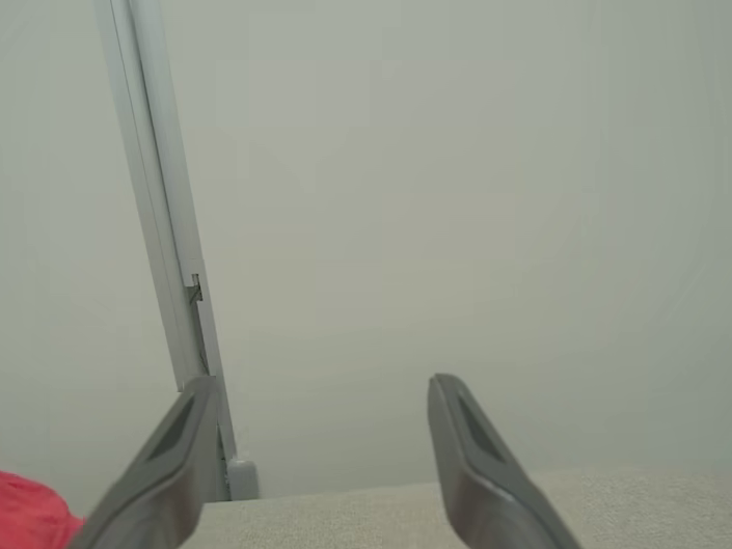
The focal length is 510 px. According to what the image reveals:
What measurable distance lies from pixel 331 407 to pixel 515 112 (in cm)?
41.8

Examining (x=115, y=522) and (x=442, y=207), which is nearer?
(x=115, y=522)

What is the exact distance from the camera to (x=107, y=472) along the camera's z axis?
65.7 cm

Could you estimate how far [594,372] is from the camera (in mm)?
680

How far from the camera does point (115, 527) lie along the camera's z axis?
6.4 cm

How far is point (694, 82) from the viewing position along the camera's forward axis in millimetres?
632

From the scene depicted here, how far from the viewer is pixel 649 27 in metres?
0.620

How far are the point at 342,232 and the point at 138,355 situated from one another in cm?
30.9

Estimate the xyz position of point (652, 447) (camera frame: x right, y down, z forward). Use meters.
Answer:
(0.386, 0.235, 0.701)

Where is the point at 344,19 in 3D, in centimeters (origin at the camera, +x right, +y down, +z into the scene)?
(-2.6, -27.8, 60.1)

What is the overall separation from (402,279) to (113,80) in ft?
1.343

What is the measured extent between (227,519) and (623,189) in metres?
0.569

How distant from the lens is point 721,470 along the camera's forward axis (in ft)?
2.327

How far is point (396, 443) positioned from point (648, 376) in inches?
13.28

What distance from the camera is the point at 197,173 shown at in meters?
0.613

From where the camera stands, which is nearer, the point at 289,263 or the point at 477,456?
the point at 477,456

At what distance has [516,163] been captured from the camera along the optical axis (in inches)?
25.00

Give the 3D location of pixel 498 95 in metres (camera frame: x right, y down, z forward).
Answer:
(0.147, -0.198, 0.623)

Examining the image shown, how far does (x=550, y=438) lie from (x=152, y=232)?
0.585 m

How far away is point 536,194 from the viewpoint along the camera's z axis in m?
0.641
